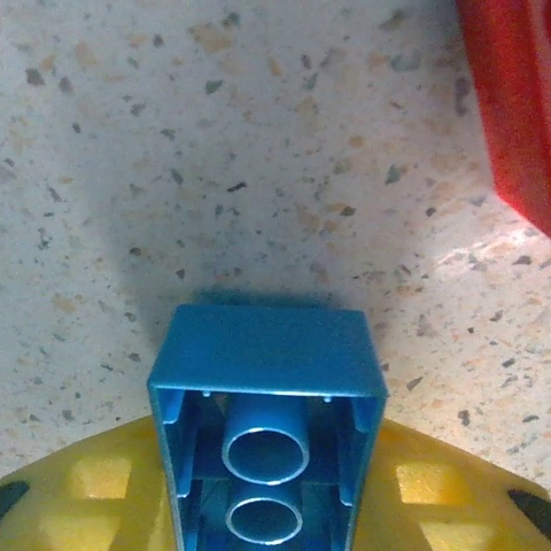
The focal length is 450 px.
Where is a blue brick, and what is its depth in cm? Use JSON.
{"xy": [250, 456], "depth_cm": 7.3}
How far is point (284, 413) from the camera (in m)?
0.068
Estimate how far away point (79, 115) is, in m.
0.067
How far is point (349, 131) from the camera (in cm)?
6.5
